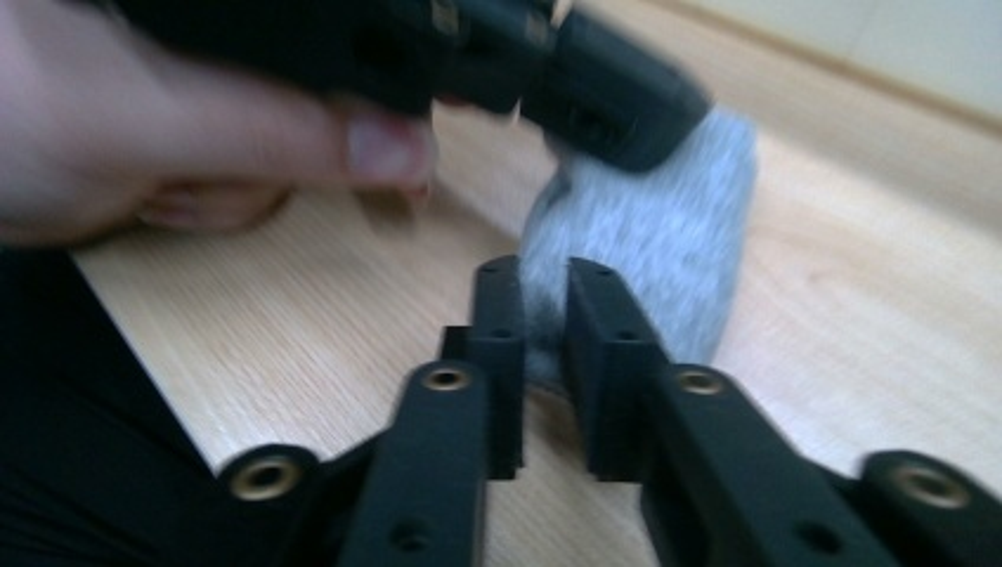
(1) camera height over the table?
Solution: 4.6 in
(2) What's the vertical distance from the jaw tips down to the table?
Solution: 0.8 in
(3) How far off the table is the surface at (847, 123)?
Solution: 0.0 in
